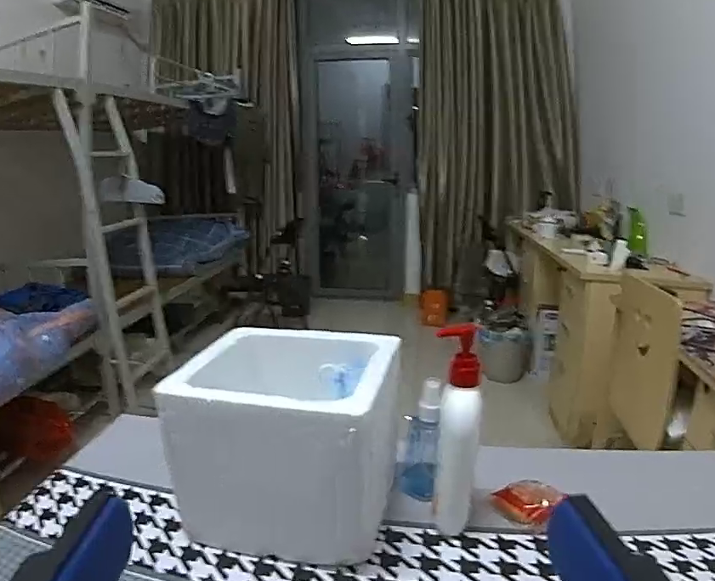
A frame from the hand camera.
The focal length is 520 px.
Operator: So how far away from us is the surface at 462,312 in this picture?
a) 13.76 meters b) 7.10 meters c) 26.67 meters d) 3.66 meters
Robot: d)
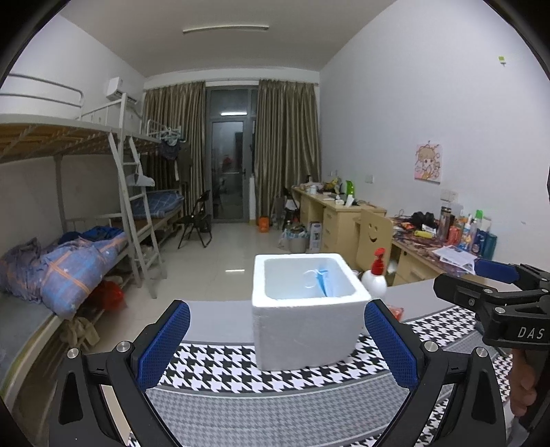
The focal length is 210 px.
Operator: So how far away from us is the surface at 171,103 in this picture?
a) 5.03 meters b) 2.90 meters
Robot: b)
